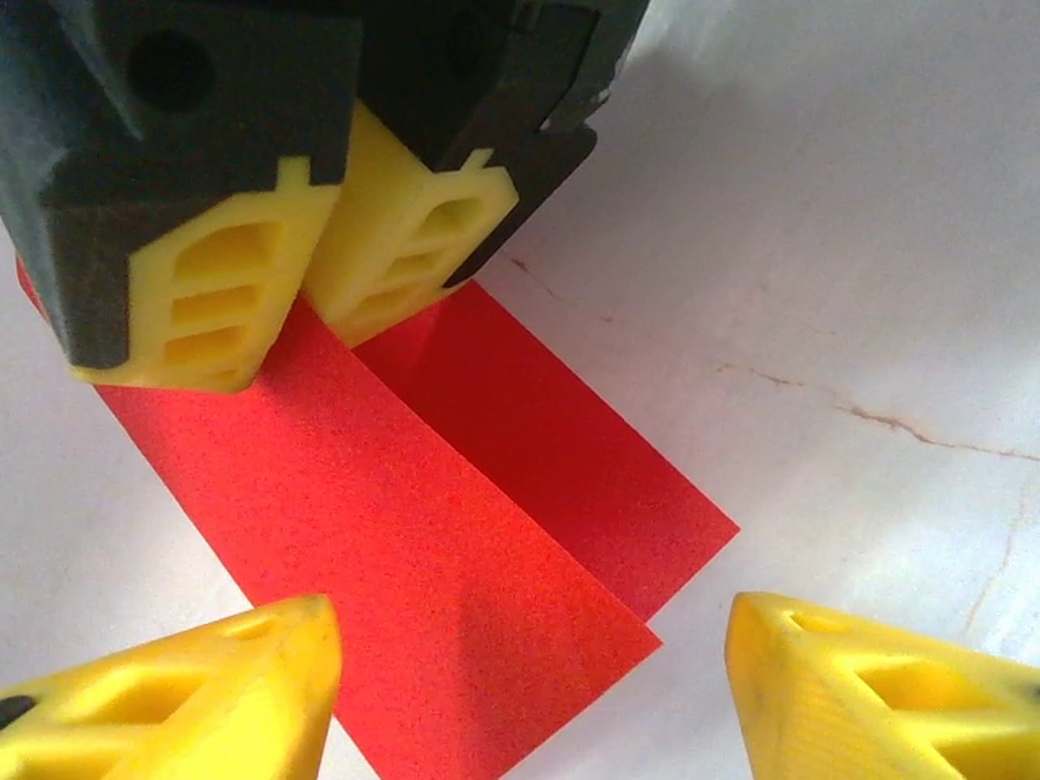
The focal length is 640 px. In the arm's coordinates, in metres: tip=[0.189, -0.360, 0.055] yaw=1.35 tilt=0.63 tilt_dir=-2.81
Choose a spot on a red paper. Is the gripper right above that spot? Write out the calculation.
Red paper: pixel (463, 364)
Going straight down, the gripper lands at: (597, 575)
Error right in the image ≈ -0.029 m
Error up in the image ≈ 0.045 m
Image right, in the arm's axes = (cos(yaw), sin(yaw)) = (cos(1.35), sin(1.35)) = (0.219, 0.976)
Image up, in the arm's axes = (-sin(yaw), cos(yaw)) = (-0.976, 0.219)
Move = error right × image right + error up × image up = -0.029 × (0.219, 0.976) + 0.045 × (-0.976, 0.219) = (-0.050, -0.018) m
Target = tip + move = (0.189, -0.360) + (-0.050, -0.018) = (0.139, -0.378) m
Distance to move = √((-0.050)² + (-0.018)²) = 0.053 m
Lined up (within 0.02 m)? 0.053 ≥ 0.02, so no
